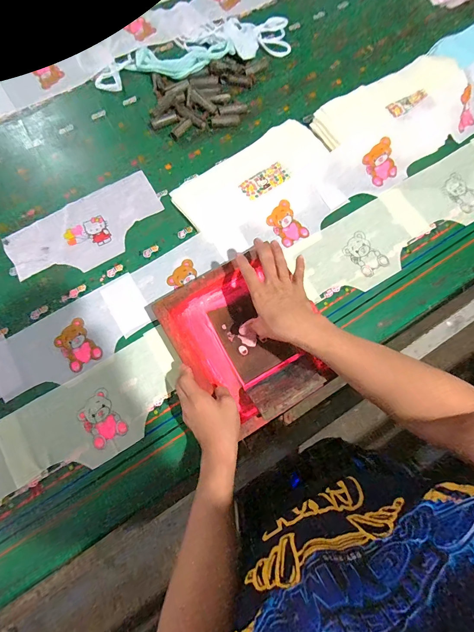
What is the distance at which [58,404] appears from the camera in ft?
1.748

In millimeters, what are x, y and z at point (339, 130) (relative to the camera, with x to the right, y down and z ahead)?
(209, -380, 645)

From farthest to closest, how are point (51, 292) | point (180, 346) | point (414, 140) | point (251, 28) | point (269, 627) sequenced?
point (251, 28) > point (414, 140) > point (51, 292) > point (180, 346) > point (269, 627)

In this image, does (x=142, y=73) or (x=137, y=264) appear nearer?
(x=137, y=264)

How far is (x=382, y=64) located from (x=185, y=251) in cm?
64.9

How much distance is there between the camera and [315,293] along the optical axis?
59.3 centimetres

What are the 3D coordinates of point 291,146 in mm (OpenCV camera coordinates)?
(115, -358, 664)

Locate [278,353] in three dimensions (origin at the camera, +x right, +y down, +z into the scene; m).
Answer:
(0.073, 0.067, 0.558)

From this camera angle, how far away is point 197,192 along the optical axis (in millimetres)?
634

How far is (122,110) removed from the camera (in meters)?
0.692

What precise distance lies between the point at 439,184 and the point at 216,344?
56.8cm

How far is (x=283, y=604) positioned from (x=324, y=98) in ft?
2.883

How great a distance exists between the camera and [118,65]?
712 mm

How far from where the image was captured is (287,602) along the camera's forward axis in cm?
28.3

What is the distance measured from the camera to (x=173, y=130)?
2.208 ft

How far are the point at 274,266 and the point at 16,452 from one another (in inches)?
20.25

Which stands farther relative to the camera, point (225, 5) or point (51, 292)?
point (225, 5)

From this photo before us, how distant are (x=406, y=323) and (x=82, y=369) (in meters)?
0.616

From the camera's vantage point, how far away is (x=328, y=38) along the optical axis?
0.760 m

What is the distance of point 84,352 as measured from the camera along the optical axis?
1.830ft

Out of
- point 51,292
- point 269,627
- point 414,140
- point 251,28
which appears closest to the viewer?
point 269,627

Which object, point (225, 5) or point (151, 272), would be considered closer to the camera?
point (151, 272)

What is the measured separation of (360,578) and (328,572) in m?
0.028
